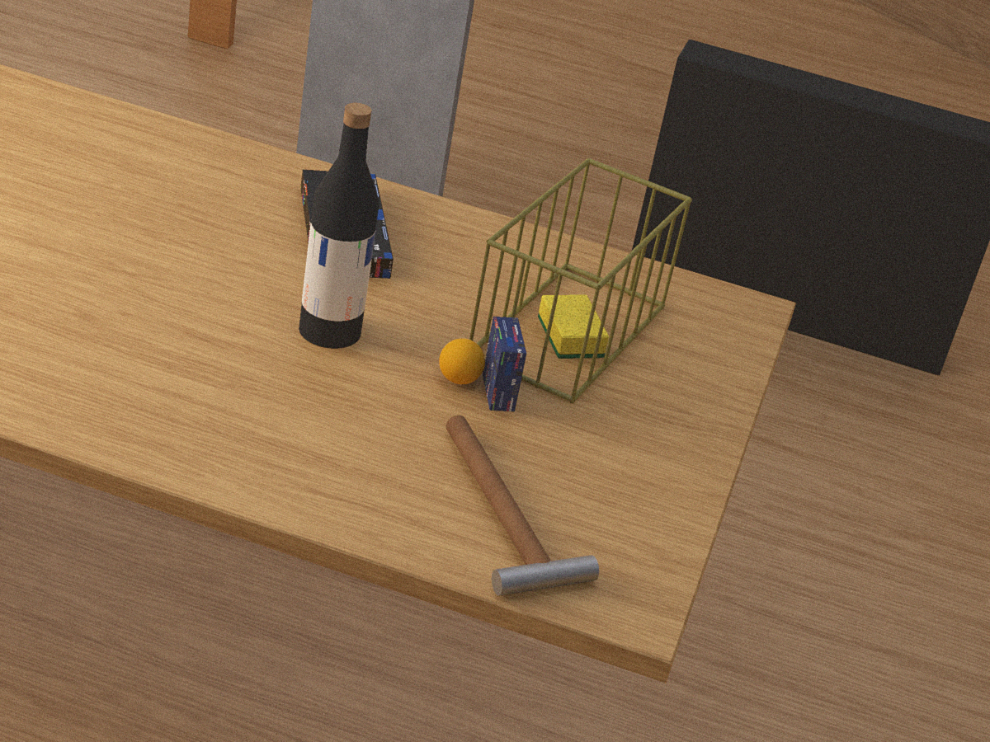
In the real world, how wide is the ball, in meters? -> 0.05 metres
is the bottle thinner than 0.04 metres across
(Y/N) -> N
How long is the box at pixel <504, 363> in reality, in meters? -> 0.11 metres
